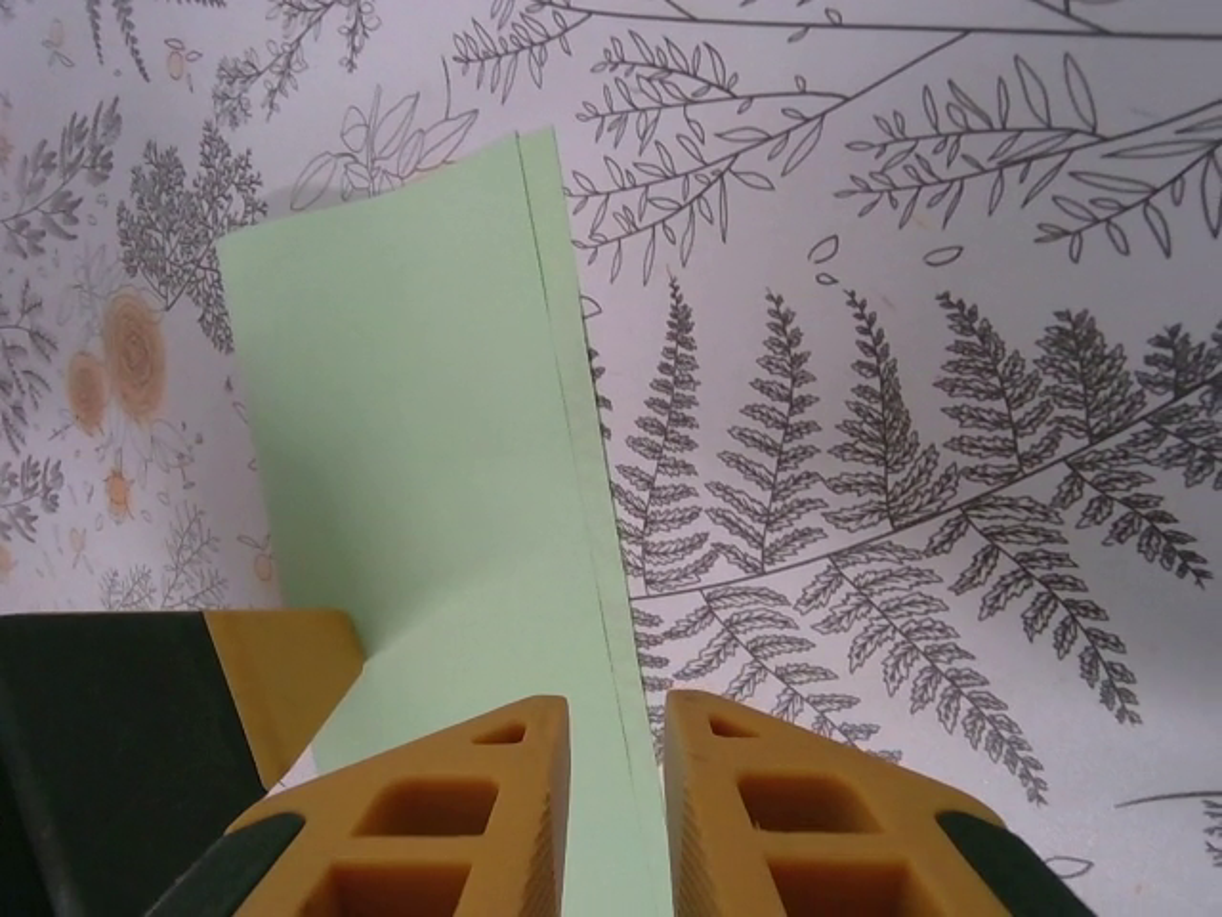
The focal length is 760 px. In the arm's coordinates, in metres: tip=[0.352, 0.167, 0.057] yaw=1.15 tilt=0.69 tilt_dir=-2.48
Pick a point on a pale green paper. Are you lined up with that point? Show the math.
Pale green paper: at (409, 335)
Spot straight below the gripper: (765, 626)
Offset right in the picture ≈ -0.085 m
Offset up in the picture ≈ 0.050 m
Picture right, in the arm's axes = (cos(yaw), sin(yaw)) = (cos(1.15), sin(1.15)) = (0.408, 0.913)
Picture up, in the arm's axes = (-sin(yaw), cos(yaw)) = (-0.913, 0.408)
Move = offset right * picture right + offset up * picture up = -0.085 * (0.408, 0.913) + 0.050 * (-0.913, 0.408) = (-0.080, -0.057) m
New position = tip + move = (0.352, 0.167) + (-0.080, -0.057) = (0.272, 0.110) m
Distance to move = sqrt((-0.080)^2 + (-0.057)^2) = 0.098 m
Lined up (within 0.02 m)? 0.098 >= 0.02, so no
